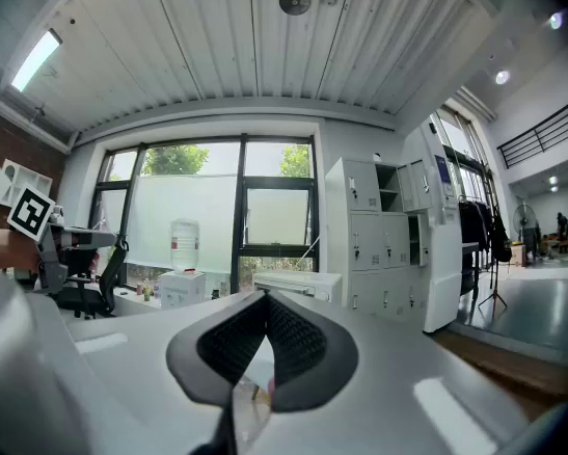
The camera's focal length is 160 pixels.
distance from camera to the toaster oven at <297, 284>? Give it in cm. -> 68.3
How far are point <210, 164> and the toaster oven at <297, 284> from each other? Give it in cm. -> 181.4
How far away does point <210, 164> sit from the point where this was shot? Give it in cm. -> 178.3
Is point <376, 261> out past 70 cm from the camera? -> yes
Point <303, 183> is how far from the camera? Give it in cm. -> 181.4
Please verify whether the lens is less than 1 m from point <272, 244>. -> no
